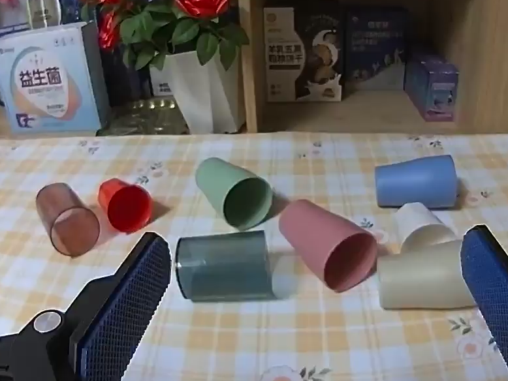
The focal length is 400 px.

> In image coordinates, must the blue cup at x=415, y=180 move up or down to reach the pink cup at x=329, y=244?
down
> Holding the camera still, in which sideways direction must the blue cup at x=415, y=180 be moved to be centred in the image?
left
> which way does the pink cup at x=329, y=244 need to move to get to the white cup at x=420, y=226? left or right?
right
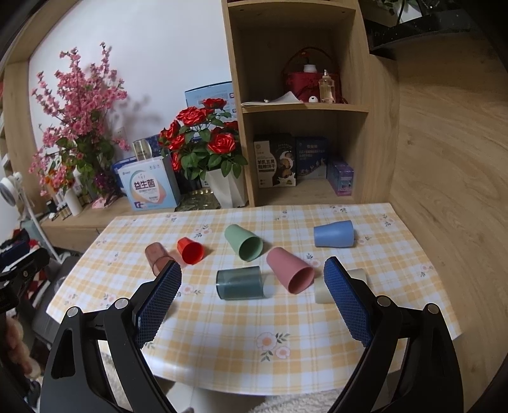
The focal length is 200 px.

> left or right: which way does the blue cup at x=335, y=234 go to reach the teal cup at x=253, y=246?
left
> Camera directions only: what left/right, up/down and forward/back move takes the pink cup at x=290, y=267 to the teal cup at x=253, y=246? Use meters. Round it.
left 0.07 m / up 0.02 m / forward 0.14 m
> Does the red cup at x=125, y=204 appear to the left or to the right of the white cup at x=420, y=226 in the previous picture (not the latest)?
left
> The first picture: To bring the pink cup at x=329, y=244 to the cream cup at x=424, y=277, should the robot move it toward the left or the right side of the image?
right
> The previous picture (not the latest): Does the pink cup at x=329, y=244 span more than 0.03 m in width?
yes
